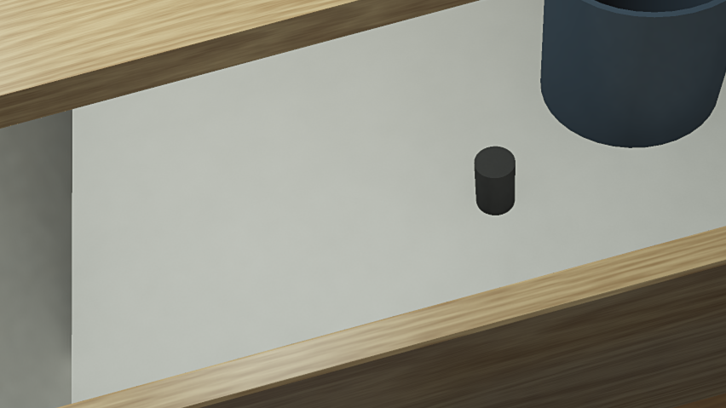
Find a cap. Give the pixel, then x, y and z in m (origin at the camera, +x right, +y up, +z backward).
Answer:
(495, 180), at (0.060, 0.011, -0.358)

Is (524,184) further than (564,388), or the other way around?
(524,184)

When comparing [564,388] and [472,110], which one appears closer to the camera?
[564,388]

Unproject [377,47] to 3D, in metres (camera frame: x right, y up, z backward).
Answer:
(0.008, 0.091, -0.461)

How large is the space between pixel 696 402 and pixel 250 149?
378 mm

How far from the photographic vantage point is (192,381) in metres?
0.23

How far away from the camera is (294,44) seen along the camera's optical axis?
30.0cm

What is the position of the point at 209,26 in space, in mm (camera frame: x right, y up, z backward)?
(-57, 66, -294)

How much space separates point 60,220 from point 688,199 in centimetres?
30.6

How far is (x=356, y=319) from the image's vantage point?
359mm

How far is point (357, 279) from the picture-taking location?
1.217 feet

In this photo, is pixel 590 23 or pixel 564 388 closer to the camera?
pixel 564 388

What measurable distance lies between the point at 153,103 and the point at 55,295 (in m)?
0.14

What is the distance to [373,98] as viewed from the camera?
43.7cm

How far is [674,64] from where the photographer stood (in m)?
0.35

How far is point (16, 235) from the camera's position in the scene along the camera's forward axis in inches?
13.59

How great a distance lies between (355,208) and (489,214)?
6.6 centimetres

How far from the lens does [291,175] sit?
41.4 cm
